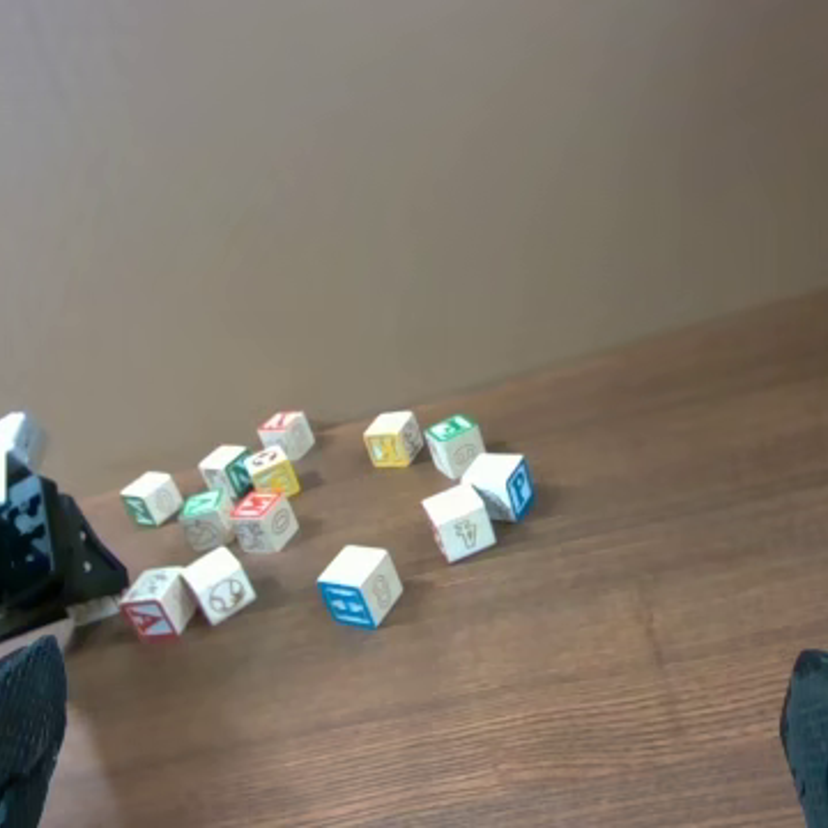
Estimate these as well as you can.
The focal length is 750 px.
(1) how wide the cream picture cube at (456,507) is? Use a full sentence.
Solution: In reality, the cream picture cube at (456,507) is 3.1 cm wide.
